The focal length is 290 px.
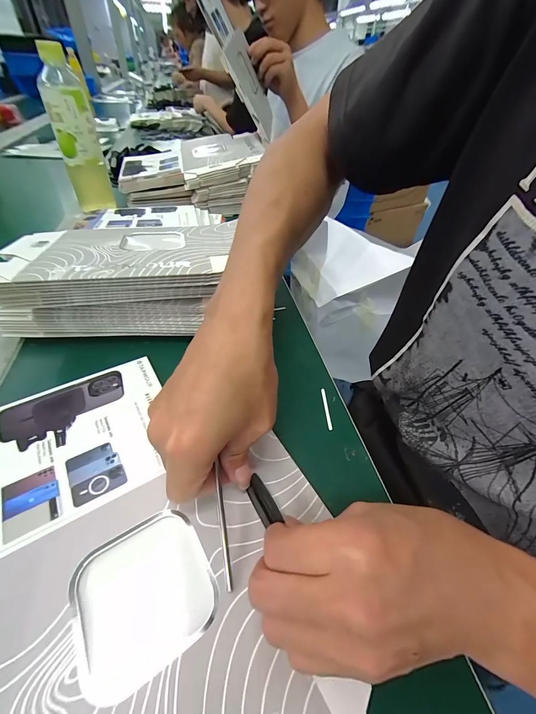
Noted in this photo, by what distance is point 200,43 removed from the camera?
1.64 meters

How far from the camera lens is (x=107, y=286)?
0.853 feet

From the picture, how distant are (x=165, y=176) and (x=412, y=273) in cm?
47.8

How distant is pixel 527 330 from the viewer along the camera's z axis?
15.4 cm

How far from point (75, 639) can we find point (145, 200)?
0.58 metres

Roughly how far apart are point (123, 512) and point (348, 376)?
0.76 metres

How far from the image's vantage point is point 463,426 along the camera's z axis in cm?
22.1

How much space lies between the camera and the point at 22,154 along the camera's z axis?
2.382ft

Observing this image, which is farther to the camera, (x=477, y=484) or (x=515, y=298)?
(x=477, y=484)

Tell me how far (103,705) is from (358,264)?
28.59 inches

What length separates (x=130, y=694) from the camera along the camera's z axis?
13.5 cm

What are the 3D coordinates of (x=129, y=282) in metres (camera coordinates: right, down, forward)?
(-0.124, -0.067, 0.262)

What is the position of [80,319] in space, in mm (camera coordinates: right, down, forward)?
(-184, -37, 286)

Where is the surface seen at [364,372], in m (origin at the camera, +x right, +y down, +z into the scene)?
(0.279, 0.045, 0.847)

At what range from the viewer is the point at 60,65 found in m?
0.39

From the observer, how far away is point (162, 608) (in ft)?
0.53

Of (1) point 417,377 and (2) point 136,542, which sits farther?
(1) point 417,377

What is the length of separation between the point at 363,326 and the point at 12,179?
1002 millimetres

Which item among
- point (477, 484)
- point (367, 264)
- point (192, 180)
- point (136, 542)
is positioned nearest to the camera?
point (136, 542)

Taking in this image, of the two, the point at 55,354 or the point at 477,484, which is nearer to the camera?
the point at 477,484

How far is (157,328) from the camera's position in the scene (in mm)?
299

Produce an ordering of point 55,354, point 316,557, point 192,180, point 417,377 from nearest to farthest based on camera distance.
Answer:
1. point 316,557
2. point 417,377
3. point 55,354
4. point 192,180

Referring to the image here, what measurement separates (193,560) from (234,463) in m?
0.06
